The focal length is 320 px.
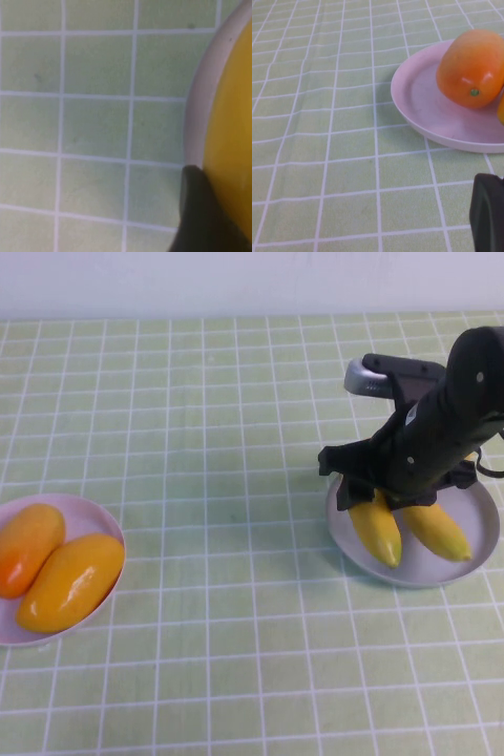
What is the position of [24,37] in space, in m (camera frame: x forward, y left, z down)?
(0.218, 0.068, -0.060)

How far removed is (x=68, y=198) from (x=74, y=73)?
0.276ft

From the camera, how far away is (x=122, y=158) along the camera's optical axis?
20.5cm

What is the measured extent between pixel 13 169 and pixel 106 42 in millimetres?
110

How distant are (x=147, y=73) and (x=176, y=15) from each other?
3.7cm

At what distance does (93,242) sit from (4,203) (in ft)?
0.235

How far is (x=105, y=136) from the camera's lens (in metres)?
0.207

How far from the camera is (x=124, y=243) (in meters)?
0.210

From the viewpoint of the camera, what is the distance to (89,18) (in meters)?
0.204

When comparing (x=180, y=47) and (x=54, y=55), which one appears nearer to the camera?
(x=180, y=47)

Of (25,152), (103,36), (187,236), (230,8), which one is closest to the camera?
(187,236)

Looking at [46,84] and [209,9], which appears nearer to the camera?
[209,9]

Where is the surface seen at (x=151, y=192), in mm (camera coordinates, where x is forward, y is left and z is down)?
(204, -16, 43)

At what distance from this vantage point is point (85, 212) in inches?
8.48

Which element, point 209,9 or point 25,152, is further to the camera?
point 25,152

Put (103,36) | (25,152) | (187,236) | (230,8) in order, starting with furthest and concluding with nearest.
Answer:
1. (25,152)
2. (103,36)
3. (230,8)
4. (187,236)

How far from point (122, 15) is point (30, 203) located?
0.468 feet

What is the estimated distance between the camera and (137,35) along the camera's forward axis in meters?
0.197

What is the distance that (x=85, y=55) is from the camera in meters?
0.207

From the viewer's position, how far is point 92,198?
21.3cm

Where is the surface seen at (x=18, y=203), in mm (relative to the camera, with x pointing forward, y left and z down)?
(230, 77, 56)

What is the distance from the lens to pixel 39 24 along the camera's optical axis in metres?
0.214

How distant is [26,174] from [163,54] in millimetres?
125
